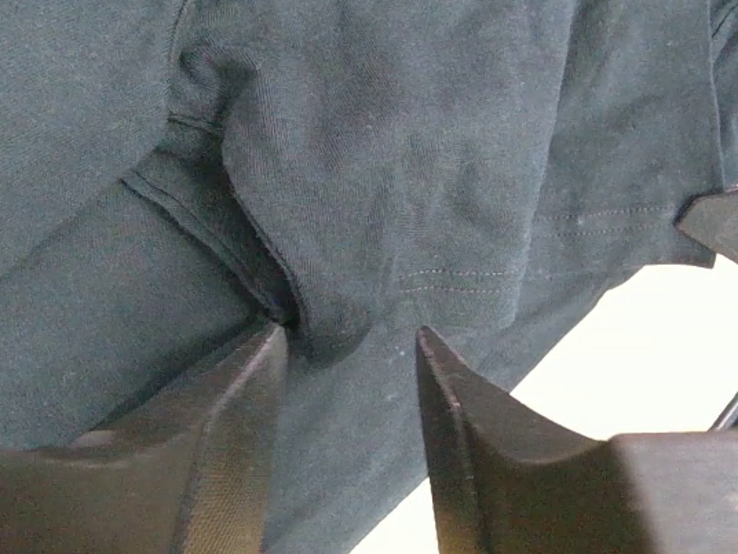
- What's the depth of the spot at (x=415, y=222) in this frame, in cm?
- It's roughly 14.0 cm from the lens.
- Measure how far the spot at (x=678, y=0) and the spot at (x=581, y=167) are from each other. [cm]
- Best guess: 6.3 cm.
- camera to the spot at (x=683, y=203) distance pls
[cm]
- 18.3 cm, roughly.
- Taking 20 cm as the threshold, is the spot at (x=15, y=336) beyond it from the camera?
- No
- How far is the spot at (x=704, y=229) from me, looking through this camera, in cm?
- 17.6 cm from the camera.
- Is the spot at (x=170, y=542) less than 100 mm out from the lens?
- Yes
